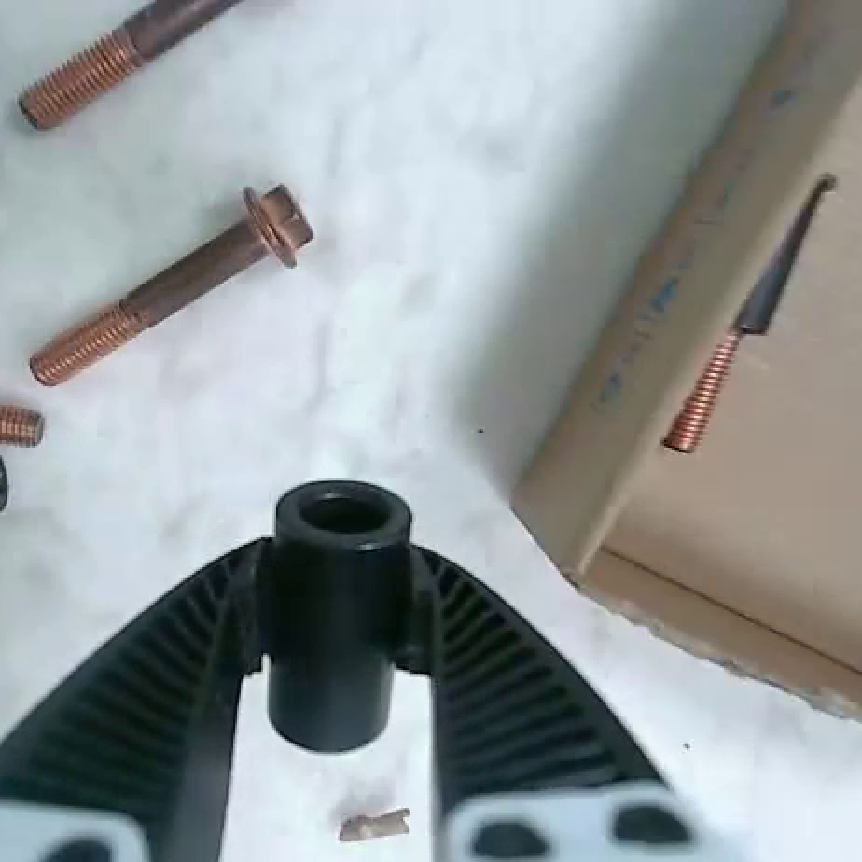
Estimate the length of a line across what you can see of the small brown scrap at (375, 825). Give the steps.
Physical size ≈ 1.8 cm
Edge pixels: (340, 831), (407, 820)
Size in pixels = √((407 − 340)² + (831 − 820)²) = 68 px
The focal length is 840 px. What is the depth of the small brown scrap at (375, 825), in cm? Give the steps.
Distance = focal length × physical size / size in pixels = 840 × 1.8 / 68 = 22.2 cm
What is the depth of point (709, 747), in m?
0.23
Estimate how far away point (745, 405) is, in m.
0.21
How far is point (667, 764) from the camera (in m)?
0.23
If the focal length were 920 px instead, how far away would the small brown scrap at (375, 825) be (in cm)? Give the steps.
Distance = focal length × physical size / size in pixels = 920 × 1.8 / 68 = 24.4 cm
